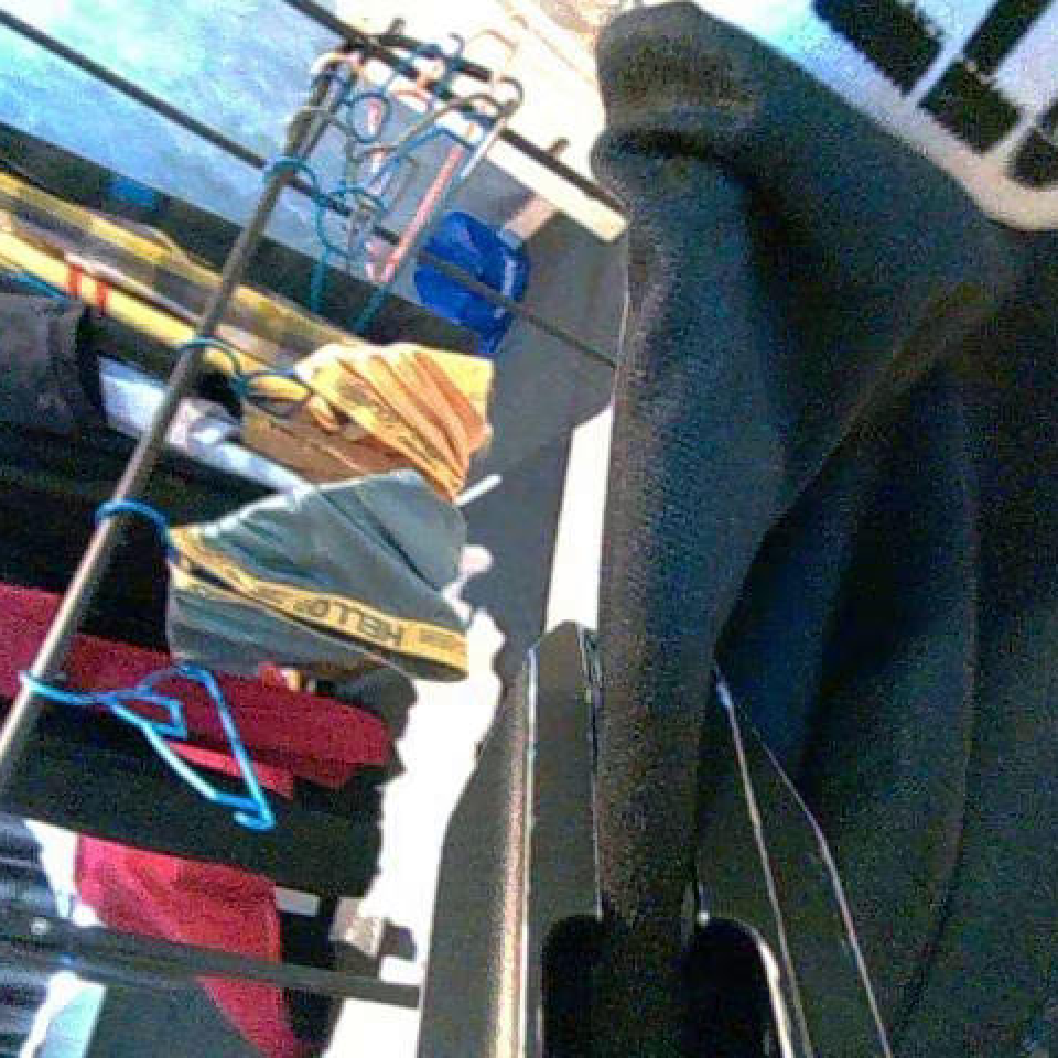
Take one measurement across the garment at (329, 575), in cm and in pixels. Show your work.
Actual size ≈ 24.5 cm
Edges: (173, 575), (455, 575)
Apparent size = 455 - 173 = 282 px
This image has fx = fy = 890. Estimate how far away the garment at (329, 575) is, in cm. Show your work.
Distance = focal length × actual size / apparent size = 890 × 24.5 / 282 = 77.3 cm
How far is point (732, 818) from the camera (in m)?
0.07
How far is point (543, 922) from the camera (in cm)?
6.1
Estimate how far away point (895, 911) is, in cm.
9.1
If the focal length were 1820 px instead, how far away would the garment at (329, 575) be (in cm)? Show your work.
Distance = focal length × actual size / apparent size = 1820 × 24.5 / 282 = 158.1 cm
